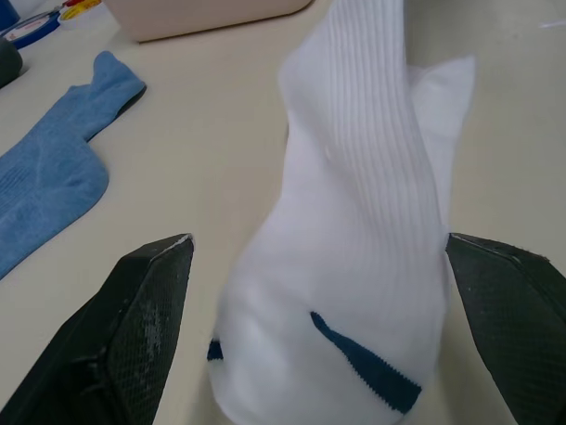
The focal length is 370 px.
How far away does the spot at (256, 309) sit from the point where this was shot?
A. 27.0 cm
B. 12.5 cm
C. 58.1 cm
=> B
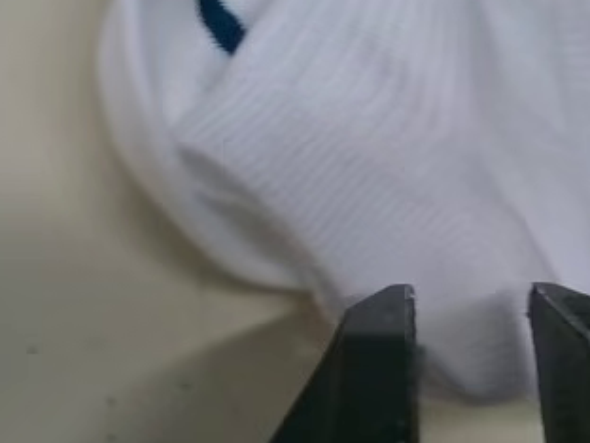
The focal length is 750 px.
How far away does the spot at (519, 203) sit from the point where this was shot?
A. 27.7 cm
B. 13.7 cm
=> B
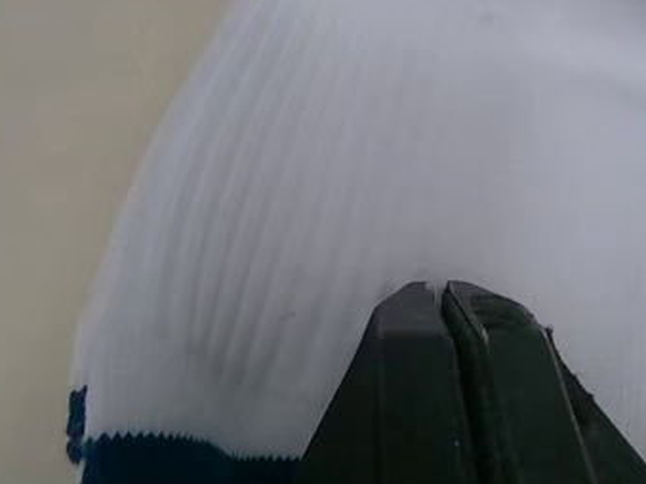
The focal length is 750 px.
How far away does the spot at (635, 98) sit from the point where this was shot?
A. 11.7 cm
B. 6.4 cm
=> A
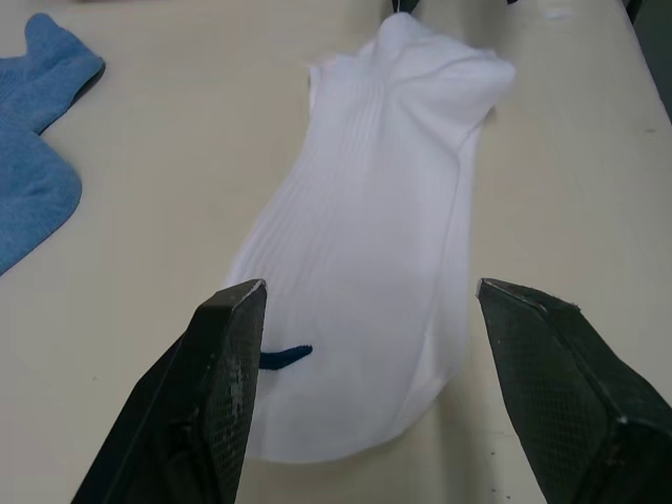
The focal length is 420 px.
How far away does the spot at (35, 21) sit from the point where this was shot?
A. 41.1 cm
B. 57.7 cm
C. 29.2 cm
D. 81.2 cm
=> C
